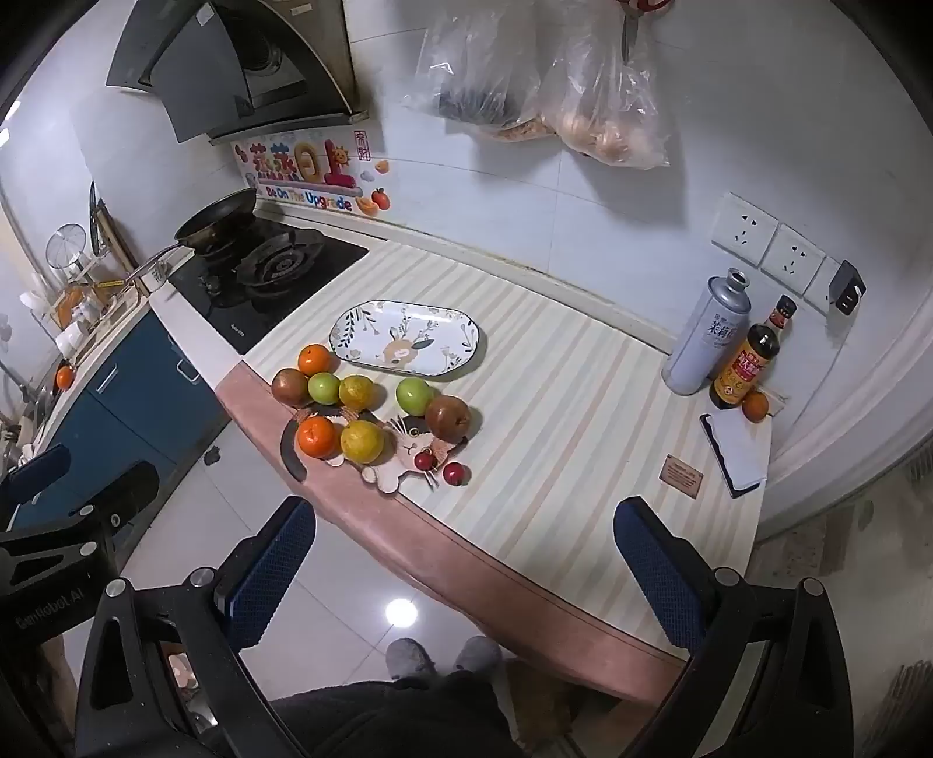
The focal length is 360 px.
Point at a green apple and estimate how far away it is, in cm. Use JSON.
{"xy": [413, 393], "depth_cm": 53.1}
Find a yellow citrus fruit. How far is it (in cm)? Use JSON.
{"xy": [361, 438], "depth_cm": 48.3}
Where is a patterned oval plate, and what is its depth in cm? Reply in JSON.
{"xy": [406, 338], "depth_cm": 64.8}
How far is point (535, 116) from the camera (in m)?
0.40
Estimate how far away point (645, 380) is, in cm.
58.4
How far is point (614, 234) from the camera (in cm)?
52.3
